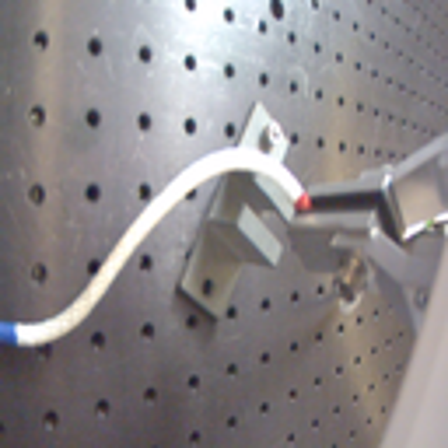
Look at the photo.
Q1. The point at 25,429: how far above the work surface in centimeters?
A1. 0.0 cm.

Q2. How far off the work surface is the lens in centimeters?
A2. 15.7 cm.

